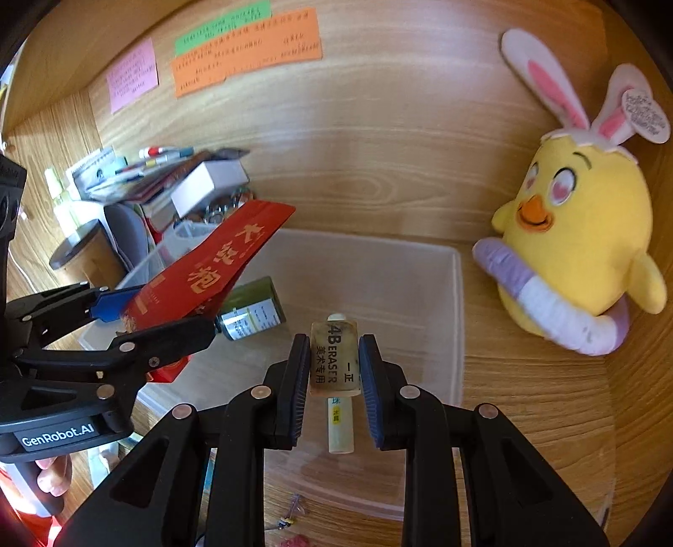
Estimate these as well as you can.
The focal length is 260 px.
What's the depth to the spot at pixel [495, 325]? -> 19.7 cm.
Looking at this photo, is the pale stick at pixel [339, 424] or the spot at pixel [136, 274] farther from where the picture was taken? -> The spot at pixel [136, 274].
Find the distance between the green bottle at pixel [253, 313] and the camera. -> 19.0 cm.
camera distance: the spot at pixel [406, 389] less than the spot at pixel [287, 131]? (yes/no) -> Yes.
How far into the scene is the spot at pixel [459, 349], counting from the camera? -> 11.1 cm.
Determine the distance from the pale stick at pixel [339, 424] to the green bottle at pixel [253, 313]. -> 10.2 cm.
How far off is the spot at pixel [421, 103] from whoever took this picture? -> 19.7 cm.
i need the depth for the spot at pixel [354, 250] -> 19.0 cm.
